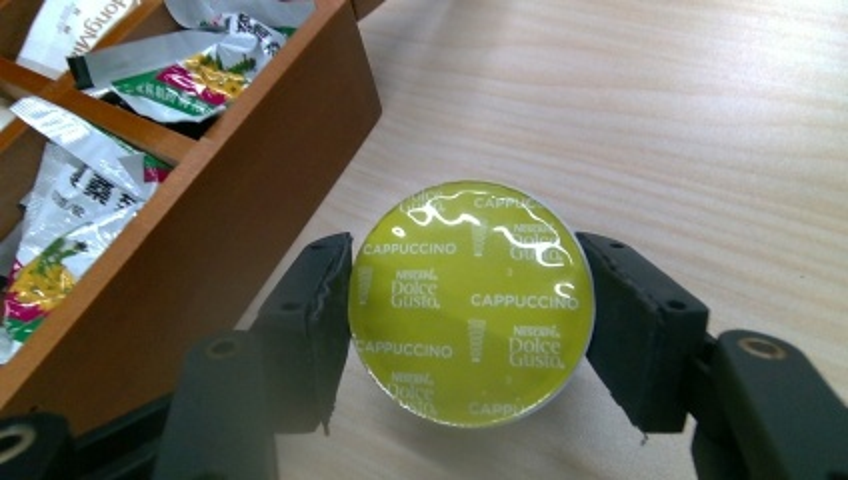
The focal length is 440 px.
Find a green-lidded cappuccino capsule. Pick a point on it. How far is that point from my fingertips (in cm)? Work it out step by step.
Where the fingertips would meet: pixel (457, 264), depth: about 11.2 cm
Green-lidded cappuccino capsule: pixel (473, 307), depth: about 8.3 cm
Forward = object depth - fingertip depth = 8.3 - 11.2 = -2.9 cm
Right of the fingertips: about 0.1 cm
Down from the fingertips: about 0.6 cm
Total distance = sqrt(forward^2 + right^2 + down^2) = sqrt((-2.9)^2 + 0.1^2 + 0.6^2) = 3.0 cm
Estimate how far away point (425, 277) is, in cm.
8.6
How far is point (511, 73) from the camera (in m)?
0.178
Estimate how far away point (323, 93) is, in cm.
13.9
